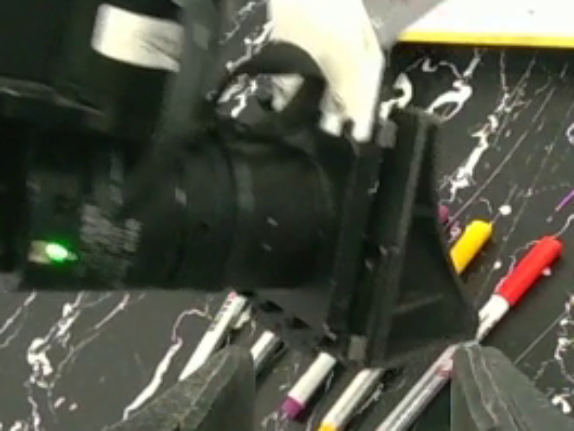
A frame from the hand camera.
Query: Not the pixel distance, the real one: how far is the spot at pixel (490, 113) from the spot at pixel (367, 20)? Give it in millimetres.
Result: 238 millimetres
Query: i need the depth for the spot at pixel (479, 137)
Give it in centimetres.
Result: 50.2 centimetres
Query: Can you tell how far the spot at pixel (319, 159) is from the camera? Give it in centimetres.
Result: 30.9 centimetres
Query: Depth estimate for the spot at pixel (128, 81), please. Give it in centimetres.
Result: 24.1 centimetres
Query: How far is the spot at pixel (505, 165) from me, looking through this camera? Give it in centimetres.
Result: 48.0 centimetres
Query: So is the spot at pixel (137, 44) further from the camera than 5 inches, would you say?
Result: yes
